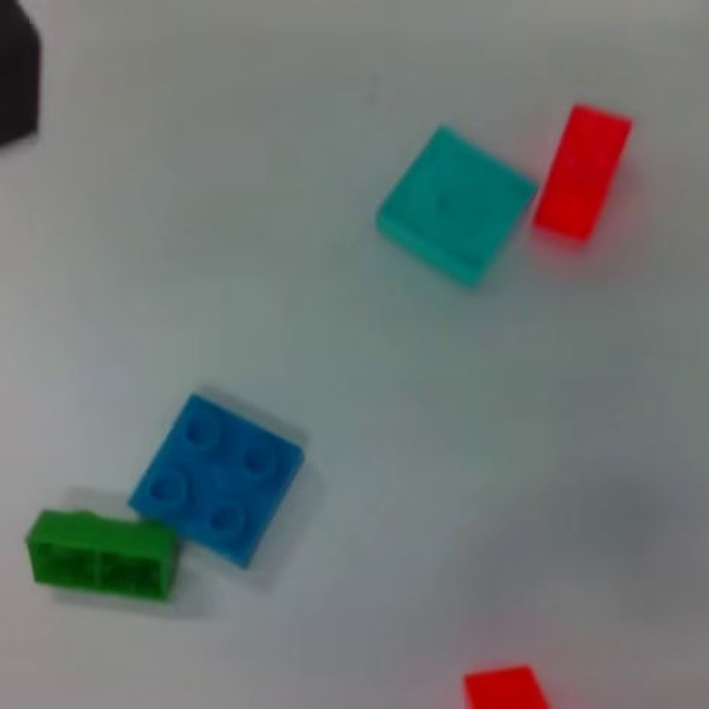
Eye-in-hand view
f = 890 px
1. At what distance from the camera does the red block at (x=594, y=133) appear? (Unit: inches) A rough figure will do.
9 inches
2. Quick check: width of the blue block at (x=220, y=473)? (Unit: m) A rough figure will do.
0.03 metres
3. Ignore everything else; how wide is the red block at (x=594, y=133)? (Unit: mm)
15 millimetres
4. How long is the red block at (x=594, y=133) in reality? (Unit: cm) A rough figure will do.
3 centimetres
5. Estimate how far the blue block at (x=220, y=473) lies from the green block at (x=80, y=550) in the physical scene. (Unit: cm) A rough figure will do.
4 centimetres
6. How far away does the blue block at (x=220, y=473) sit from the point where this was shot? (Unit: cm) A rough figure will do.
21 centimetres
